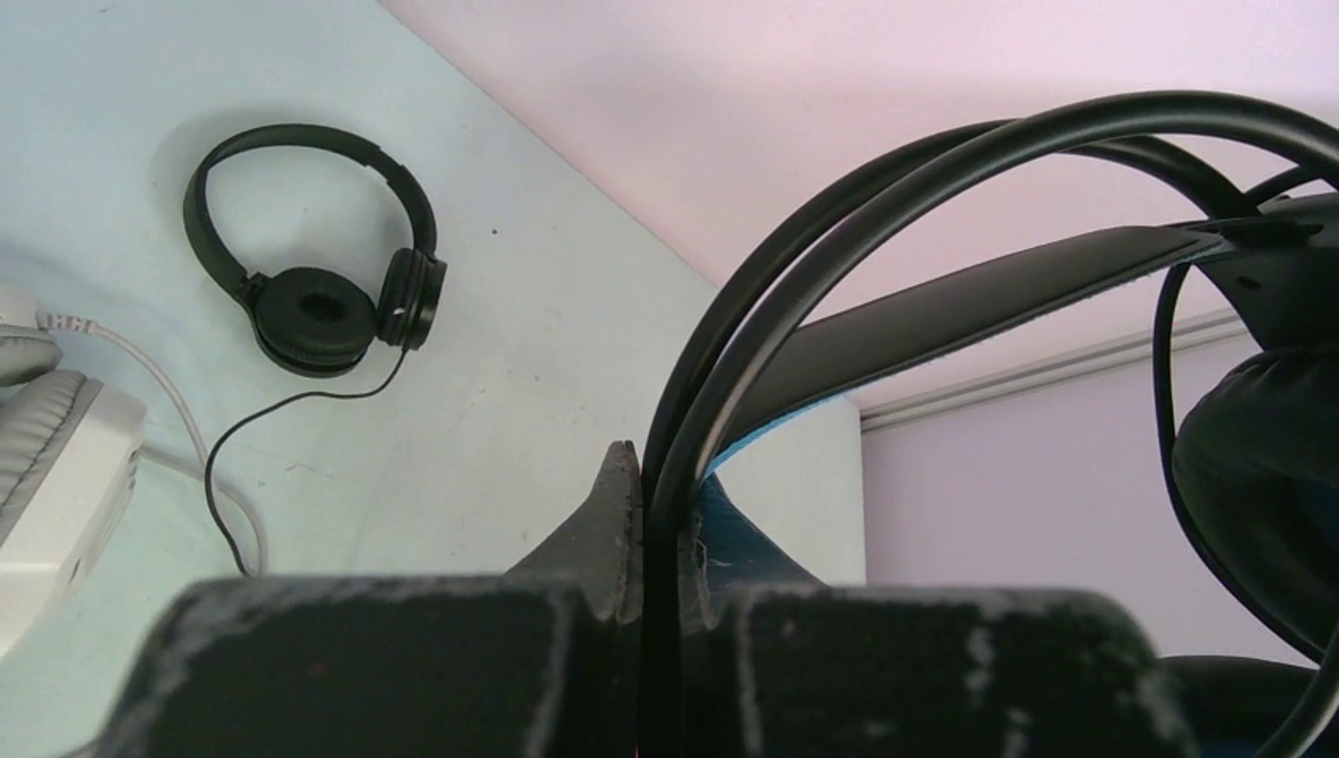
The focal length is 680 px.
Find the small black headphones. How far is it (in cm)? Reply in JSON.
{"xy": [318, 322], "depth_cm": 41.1}
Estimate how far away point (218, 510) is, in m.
0.381
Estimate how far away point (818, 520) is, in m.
0.881
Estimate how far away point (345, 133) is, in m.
0.484
